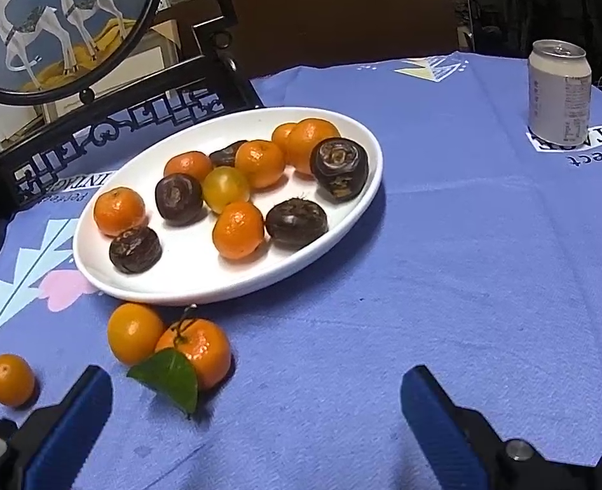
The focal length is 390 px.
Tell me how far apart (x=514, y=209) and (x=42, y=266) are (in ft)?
1.366

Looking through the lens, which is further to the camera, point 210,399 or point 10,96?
point 10,96

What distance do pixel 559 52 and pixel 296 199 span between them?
0.898 feet

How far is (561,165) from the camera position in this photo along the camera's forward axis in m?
0.281

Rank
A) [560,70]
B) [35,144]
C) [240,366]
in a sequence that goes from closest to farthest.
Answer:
[240,366]
[560,70]
[35,144]

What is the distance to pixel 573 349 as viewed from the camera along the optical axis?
0.542 feet

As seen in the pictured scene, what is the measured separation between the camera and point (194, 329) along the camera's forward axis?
19.1cm

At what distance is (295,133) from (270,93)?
24.8 cm

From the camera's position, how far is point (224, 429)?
17.7 cm

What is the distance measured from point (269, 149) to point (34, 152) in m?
0.324

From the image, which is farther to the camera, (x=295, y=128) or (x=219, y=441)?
(x=295, y=128)

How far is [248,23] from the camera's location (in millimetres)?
1018

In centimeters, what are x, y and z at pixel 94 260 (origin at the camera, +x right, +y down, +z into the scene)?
(-15.5, 1.1, 26.6)

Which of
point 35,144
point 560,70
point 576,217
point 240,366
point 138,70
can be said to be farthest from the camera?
point 138,70

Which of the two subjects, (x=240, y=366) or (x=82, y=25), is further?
(x=82, y=25)

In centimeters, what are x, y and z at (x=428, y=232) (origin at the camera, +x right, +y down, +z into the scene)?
(8.7, -0.9, 25.5)

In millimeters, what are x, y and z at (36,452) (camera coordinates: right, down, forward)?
(-57, 46, 62)

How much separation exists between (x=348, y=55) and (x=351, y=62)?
24mm

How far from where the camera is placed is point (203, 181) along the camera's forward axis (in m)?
0.316

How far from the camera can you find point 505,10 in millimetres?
852

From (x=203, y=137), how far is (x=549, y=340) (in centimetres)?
35.9

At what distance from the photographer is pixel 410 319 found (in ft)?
0.682

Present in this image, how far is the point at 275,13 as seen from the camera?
3.228 ft
